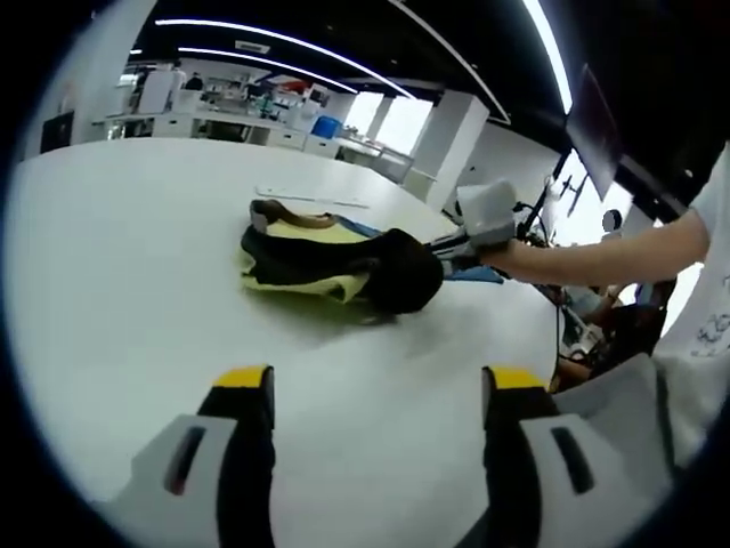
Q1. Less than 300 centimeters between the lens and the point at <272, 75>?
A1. No.

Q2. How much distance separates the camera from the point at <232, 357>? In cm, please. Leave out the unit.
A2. 15.8

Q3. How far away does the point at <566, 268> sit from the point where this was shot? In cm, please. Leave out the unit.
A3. 24.9

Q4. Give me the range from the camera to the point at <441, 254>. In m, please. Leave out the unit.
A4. 0.326

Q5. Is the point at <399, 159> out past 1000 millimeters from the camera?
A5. Yes.

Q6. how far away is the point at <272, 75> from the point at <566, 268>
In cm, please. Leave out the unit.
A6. 777.9

